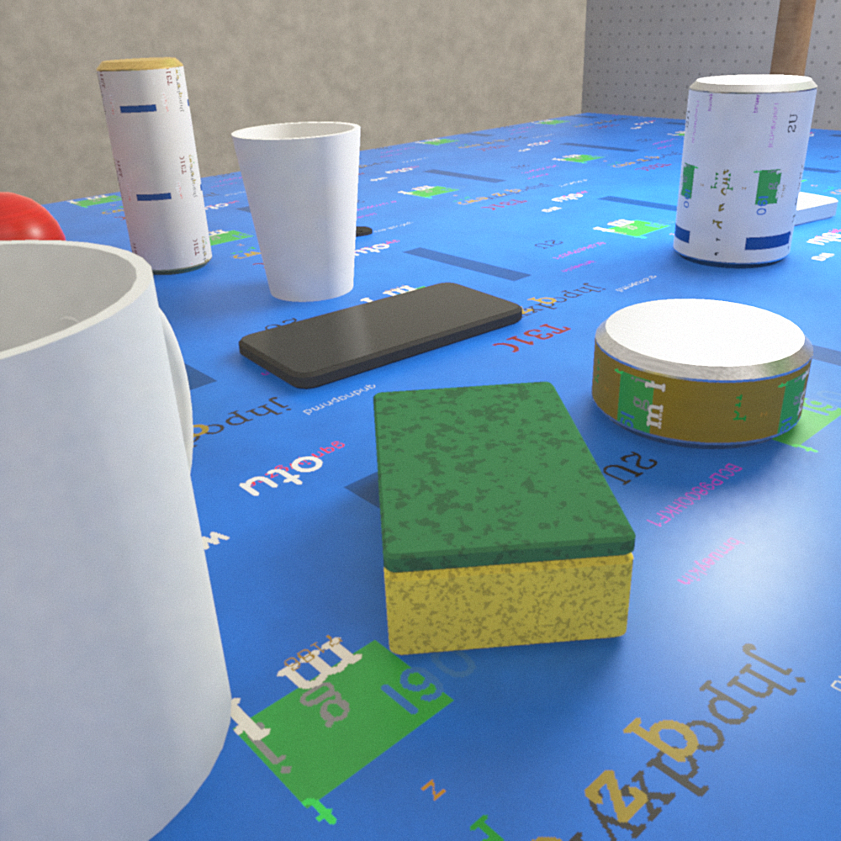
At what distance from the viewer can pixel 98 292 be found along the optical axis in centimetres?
18.9

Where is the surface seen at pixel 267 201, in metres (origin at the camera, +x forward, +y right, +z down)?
(0.470, -0.088, -0.125)

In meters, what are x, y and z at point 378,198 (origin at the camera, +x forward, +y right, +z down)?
(0.768, -0.039, -0.208)

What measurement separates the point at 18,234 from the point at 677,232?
40.9 centimetres

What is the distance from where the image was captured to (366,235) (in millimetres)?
641

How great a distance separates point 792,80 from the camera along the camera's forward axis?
49.4 cm

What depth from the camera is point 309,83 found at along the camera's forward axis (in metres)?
3.549

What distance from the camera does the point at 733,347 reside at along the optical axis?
0.318 m

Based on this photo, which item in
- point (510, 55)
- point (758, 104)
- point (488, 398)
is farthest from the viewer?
point (510, 55)

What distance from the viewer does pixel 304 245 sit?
1.576 feet

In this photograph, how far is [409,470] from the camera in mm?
244

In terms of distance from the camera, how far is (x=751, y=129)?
0.488 metres

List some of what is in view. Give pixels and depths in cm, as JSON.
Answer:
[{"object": "can", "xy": [743, 168], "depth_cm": 49.8}, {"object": "mug", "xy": [98, 555], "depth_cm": 14.7}]

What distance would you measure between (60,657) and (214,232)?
1.859 ft

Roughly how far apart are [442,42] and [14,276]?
387.1 centimetres

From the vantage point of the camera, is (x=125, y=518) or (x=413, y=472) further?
(x=413, y=472)

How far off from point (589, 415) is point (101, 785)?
0.241 metres

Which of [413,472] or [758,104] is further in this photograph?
[758,104]
